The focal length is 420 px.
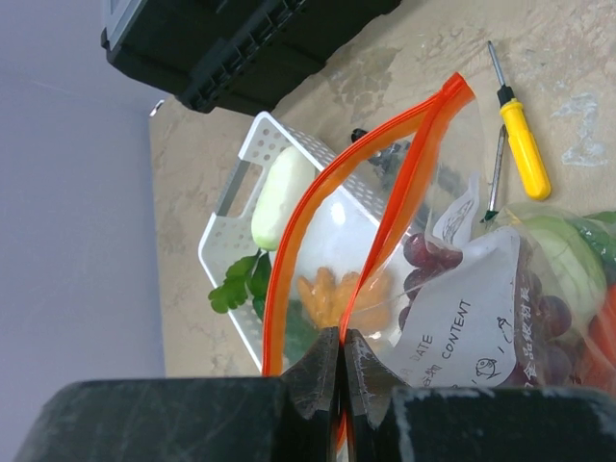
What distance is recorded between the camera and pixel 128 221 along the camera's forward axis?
85.7 centimetres

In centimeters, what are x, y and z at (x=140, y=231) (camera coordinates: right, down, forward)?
(-33.2, 0.2, 86.7)

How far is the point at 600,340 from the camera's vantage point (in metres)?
0.216

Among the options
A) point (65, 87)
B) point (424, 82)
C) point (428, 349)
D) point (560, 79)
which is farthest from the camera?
point (65, 87)

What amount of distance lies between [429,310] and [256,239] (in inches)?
14.66

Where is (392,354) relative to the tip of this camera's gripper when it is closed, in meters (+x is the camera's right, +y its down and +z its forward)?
(0.017, 0.005, -0.004)

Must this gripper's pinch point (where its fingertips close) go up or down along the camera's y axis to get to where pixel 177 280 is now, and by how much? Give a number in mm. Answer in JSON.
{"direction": "down", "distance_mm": 52}

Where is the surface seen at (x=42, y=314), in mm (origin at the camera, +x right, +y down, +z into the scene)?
(-429, 136, 716)

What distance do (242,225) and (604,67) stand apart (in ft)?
1.332

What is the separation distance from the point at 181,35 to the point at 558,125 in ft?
1.223

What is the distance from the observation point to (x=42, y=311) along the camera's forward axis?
0.718 meters

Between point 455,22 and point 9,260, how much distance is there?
29.12 inches

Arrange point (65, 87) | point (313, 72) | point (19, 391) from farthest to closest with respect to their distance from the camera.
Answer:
point (65, 87), point (19, 391), point (313, 72)

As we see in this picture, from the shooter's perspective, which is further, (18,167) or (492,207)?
(18,167)

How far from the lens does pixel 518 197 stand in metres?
0.328

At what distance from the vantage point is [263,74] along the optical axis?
509 millimetres

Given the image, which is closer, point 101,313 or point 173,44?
point 173,44

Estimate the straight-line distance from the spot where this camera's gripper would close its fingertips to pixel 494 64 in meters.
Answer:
0.309

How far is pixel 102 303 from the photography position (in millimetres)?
779

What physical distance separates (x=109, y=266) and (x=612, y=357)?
2.616ft

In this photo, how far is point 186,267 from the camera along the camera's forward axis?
0.759 metres

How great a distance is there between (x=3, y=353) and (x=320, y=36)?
65.2 cm

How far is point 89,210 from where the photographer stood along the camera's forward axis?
816 millimetres

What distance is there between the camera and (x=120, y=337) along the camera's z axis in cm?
78.0

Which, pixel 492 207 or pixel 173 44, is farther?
pixel 173 44

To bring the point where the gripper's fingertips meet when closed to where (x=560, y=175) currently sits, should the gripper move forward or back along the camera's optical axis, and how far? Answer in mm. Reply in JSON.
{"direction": "forward", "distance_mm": 161}

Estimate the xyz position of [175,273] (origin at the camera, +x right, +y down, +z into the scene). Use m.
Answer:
(-0.239, 0.079, 0.788)
